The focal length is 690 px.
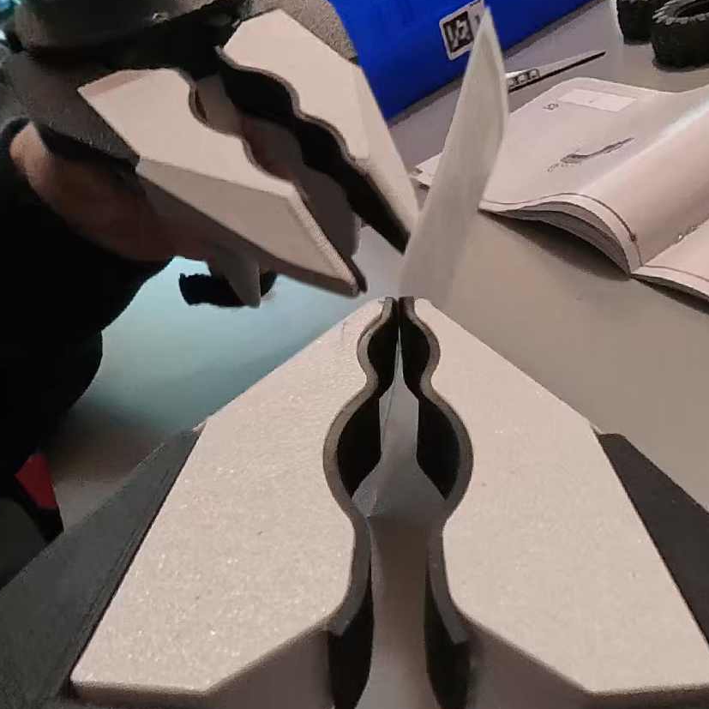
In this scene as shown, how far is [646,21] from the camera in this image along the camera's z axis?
44.1 centimetres

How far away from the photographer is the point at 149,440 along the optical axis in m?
0.33

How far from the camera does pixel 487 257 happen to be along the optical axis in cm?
32.9

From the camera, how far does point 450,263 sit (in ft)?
0.51

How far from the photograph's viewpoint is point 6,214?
0.29 m

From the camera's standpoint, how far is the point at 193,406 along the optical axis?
1.091 feet

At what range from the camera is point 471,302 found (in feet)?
1.01

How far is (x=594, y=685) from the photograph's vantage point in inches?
2.44

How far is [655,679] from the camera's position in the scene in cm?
6.2
